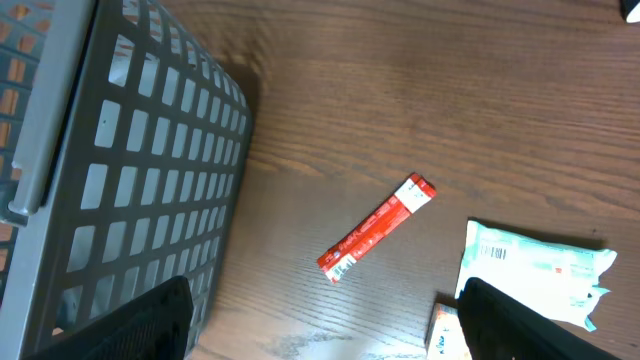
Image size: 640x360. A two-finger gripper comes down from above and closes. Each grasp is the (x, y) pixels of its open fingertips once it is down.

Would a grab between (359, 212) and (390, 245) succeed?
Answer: Yes

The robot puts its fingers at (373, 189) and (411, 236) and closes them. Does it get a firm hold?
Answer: Yes

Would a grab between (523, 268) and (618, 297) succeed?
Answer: No

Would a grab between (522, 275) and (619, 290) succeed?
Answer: No

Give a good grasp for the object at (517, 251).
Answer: [[520, 310], [541, 229]]

